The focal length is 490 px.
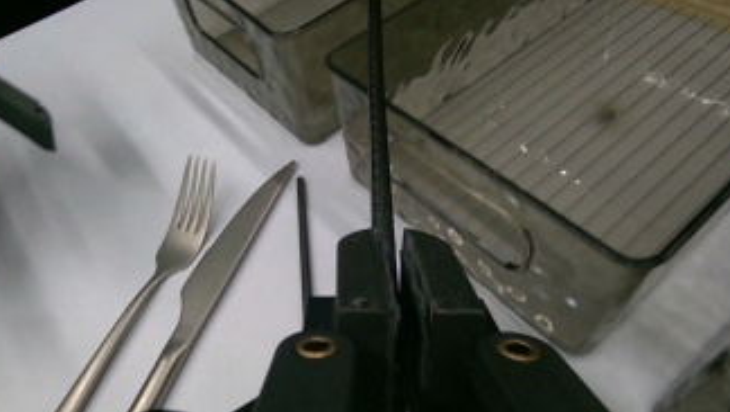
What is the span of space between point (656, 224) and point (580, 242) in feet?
0.37

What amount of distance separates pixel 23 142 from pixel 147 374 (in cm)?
21.5

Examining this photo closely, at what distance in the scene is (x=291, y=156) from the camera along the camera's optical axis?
0.29m

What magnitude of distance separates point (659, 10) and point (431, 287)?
13.54 inches

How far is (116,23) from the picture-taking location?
0.41 m

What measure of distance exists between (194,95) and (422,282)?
300 mm

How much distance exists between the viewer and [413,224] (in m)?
0.24

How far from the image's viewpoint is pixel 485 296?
0.22 m

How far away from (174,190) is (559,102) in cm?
23.1

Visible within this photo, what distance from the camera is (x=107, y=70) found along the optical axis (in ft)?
1.21

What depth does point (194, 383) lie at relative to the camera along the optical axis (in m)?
0.21

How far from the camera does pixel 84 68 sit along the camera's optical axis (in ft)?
1.22

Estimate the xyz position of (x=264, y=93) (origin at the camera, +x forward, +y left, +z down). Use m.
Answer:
(0.297, 0.061, -0.068)

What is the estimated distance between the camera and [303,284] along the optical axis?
0.24m

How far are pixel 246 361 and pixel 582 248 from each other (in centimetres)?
14.7

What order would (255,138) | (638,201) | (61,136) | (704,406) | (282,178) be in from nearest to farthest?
(704,406), (638,201), (282,178), (255,138), (61,136)

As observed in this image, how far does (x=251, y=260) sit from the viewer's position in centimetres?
25.0

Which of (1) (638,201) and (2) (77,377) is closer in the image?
(2) (77,377)

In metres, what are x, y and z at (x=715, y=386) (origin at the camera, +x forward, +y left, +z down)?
(0.146, -0.103, 0.053)

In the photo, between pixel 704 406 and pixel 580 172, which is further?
pixel 580 172

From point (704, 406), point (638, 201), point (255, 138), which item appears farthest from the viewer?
point (255, 138)

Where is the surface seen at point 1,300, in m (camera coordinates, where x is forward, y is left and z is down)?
(0.251, 0.197, 0.051)

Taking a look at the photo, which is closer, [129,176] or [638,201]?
[638,201]
